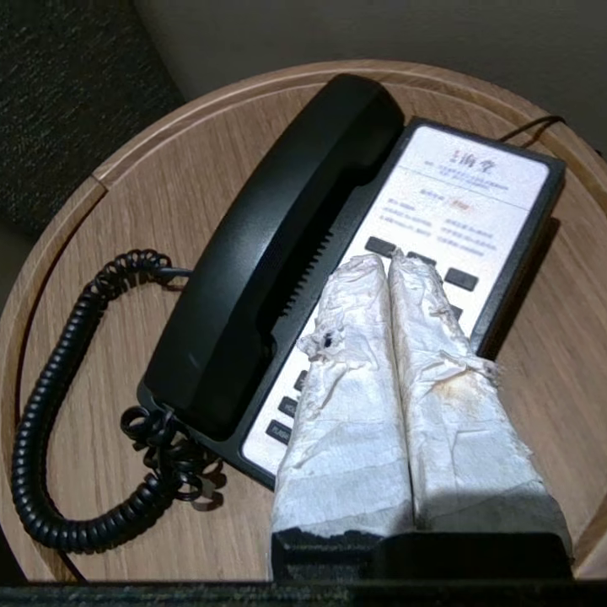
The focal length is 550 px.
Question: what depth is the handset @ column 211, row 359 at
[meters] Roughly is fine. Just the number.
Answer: 0.24

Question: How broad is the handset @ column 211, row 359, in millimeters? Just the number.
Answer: 48

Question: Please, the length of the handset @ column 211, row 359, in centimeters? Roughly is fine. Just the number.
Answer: 20

